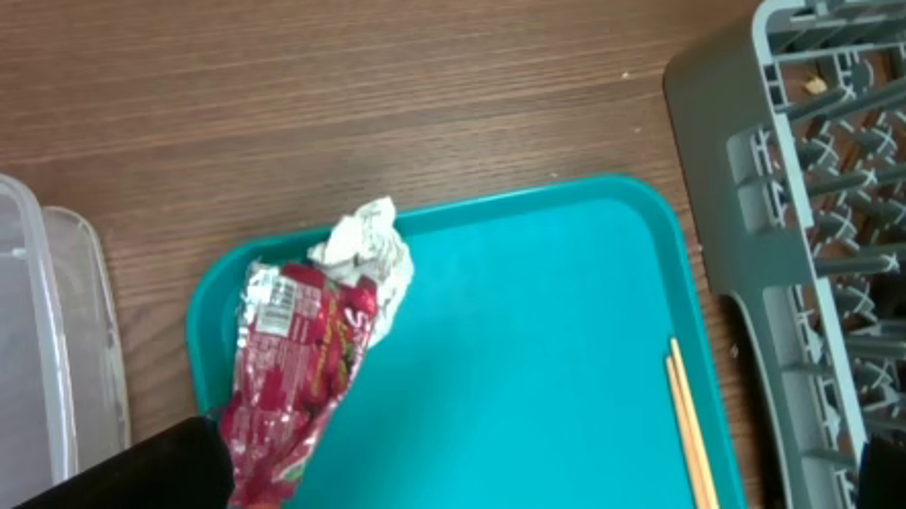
If I want the fingers aimed exactly at the teal tray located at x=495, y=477, how do I shift them without going forward? Answer: left: 3.1 centimeters; down: 24.7 centimeters
Q: lateral offset of the red snack wrapper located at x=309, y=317 from the end effector's fingertips. Answer: left: 12.8 centimeters
How much more must the gripper move forward for its fingers to be level with the teal tray? Answer: 22.4 centimeters
How far does the arm still need to advance before the fingertips are even with the red snack wrapper? Answer: 22.7 centimeters
